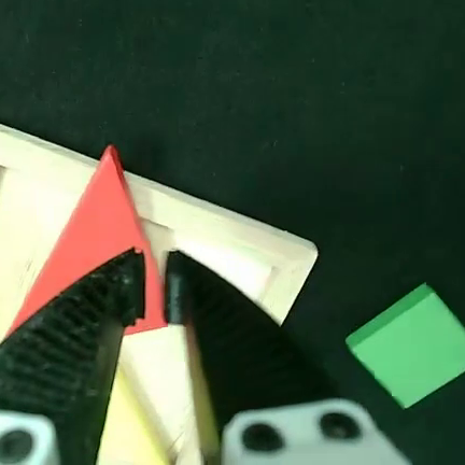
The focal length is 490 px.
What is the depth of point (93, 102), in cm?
17.0
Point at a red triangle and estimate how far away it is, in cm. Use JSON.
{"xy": [102, 228], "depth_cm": 17.0}
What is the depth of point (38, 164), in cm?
16.8
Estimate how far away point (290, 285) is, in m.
0.179
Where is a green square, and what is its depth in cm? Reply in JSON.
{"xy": [416, 347], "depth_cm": 18.2}
